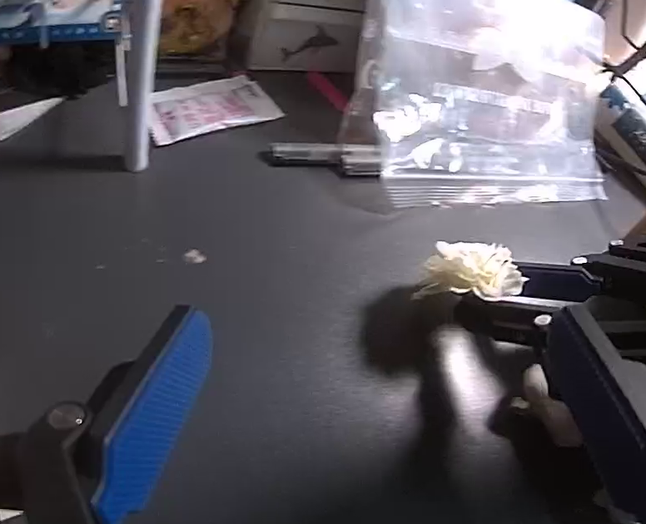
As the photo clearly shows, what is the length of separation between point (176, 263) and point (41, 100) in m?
0.143

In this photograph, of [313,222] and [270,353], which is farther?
[313,222]

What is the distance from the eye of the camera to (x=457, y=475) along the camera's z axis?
0.686ft

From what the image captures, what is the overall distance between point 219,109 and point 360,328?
16.1cm

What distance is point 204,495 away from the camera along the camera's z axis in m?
0.179

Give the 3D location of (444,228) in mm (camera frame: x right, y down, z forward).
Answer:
(72, -19, 300)

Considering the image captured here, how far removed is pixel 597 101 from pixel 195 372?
0.419 metres

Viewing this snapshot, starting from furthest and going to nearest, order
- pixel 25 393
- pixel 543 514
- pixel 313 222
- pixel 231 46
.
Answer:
pixel 231 46 → pixel 313 222 → pixel 543 514 → pixel 25 393

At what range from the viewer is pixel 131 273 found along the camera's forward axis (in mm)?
226

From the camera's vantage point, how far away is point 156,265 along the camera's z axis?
23.3 cm

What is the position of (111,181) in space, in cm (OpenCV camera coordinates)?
(-11.3, -3.8, 25.2)

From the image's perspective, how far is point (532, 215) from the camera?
0.333 metres

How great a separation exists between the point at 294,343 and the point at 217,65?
20.5 cm

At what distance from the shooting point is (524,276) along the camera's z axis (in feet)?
0.807

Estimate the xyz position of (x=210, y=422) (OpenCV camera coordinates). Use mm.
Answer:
(-46, 66, 198)

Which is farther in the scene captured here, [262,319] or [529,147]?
[529,147]

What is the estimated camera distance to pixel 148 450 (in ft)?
0.291

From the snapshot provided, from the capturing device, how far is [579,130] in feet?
1.199

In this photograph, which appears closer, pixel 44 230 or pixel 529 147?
pixel 44 230

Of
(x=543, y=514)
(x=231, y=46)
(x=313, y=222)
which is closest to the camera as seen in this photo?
(x=543, y=514)

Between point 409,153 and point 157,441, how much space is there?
0.779ft

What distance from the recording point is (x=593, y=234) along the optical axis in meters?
0.340

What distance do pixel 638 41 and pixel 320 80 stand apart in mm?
354
